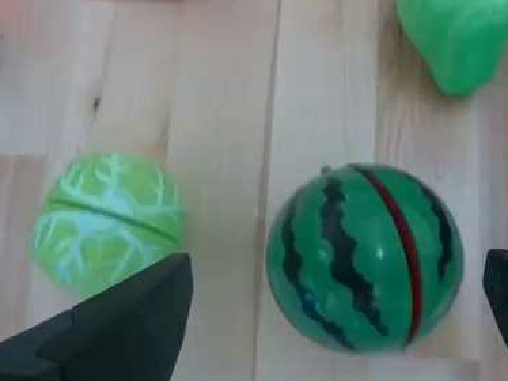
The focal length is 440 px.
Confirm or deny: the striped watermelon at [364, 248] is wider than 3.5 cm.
yes
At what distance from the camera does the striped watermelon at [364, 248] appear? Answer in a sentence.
I'd say 11.8 cm.
